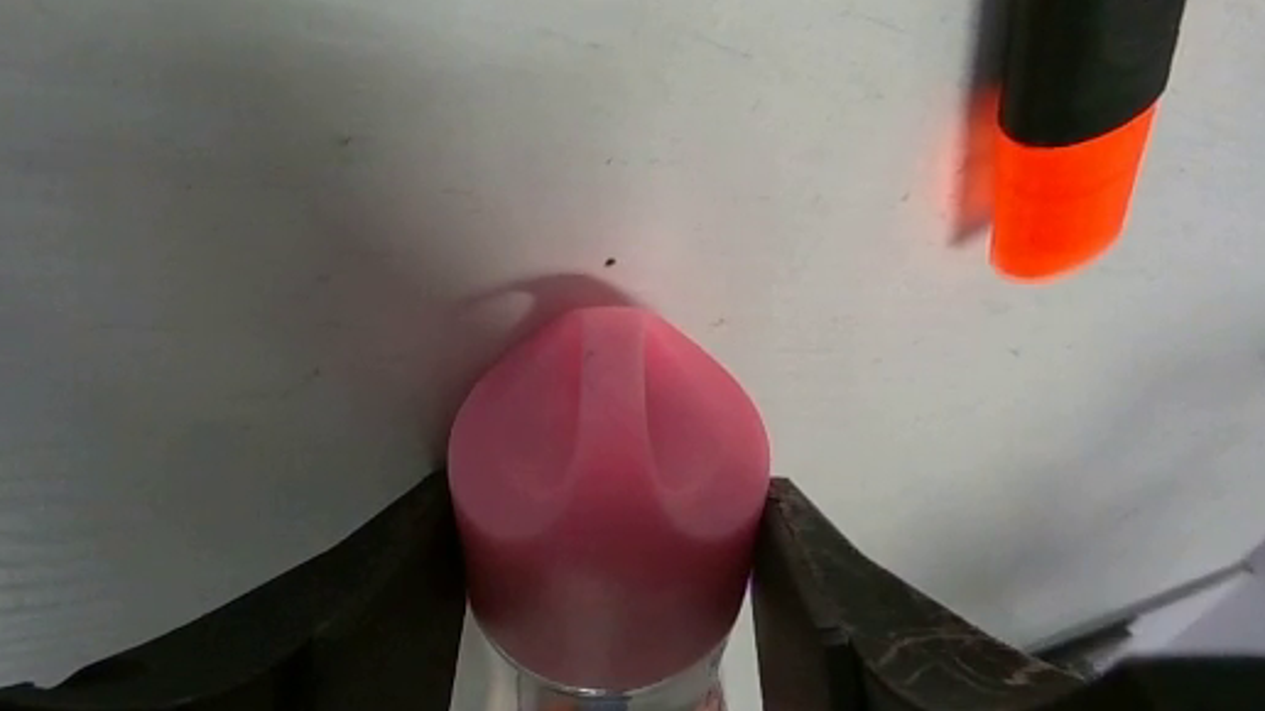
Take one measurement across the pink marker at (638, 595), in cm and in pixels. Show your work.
Actual size ≈ 3.7 cm
Opposite edges: (471, 595), (741, 595)
Size in the image = 741 − 471 = 270 px
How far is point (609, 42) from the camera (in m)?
0.107
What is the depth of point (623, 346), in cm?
12.8
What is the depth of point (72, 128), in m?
0.085
